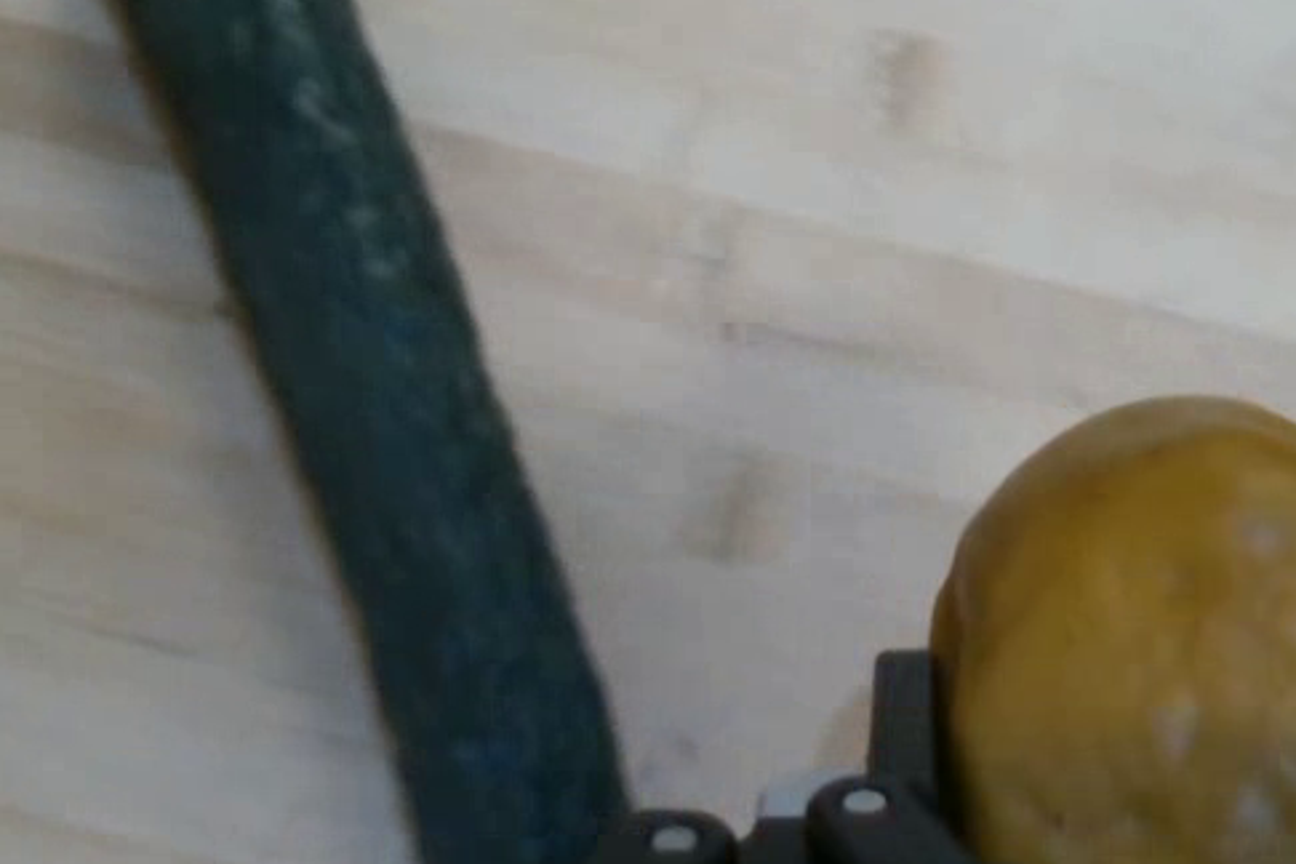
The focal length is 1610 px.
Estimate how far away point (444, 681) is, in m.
0.25
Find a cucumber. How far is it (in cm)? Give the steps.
Position in the image: (345, 374)
Edge pixels: (278, 404), (474, 336)
Apparent span = √((474 - 278)² + (404 - 336)²) = 207 px
Physical span ≈ 3.4 cm
Distance = focal length × physical span / apparent span = 1610 × 3.4 / 207 = 26.4 cm
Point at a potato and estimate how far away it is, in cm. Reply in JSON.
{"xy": [1196, 681], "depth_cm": 15.1}
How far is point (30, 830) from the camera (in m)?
0.27
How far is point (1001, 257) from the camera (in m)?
0.31
